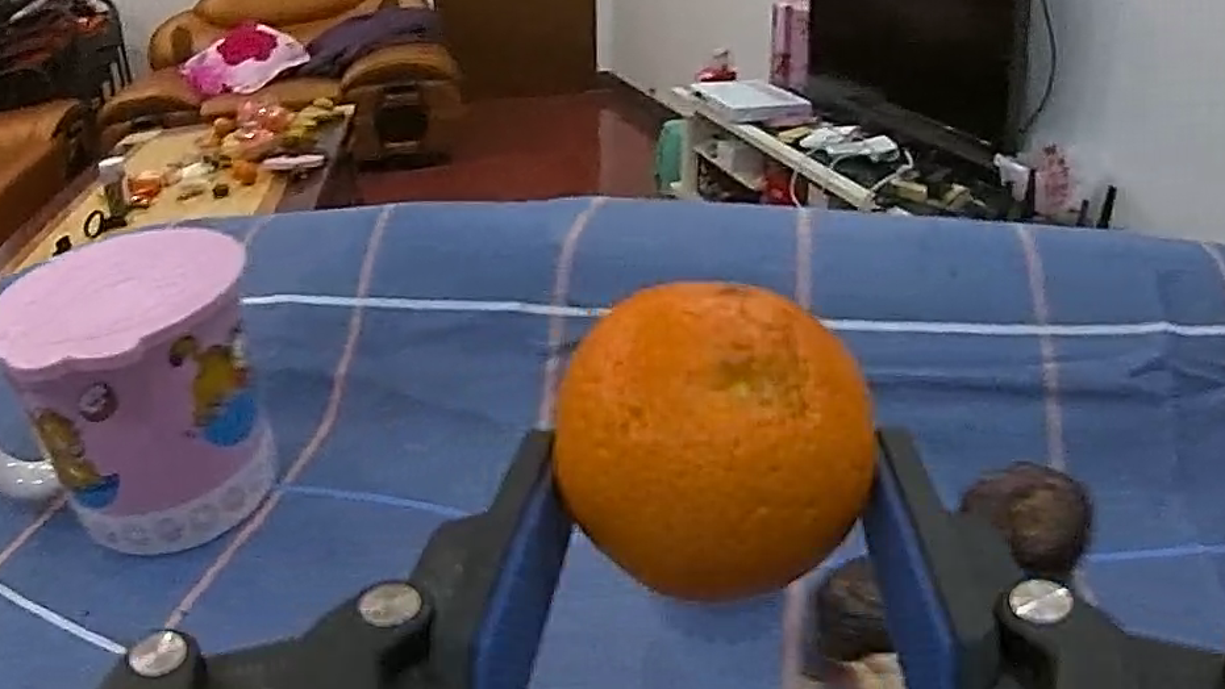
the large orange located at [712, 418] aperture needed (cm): 4.2
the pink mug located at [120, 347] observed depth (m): 0.178
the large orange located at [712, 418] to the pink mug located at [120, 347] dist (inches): 7.2
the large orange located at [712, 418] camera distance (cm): 9.7
